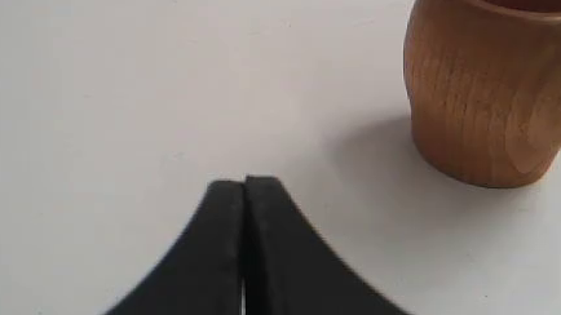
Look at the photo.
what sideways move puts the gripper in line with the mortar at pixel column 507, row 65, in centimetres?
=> Right by 11.5 centimetres.
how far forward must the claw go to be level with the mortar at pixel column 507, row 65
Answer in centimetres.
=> 15.9 centimetres.
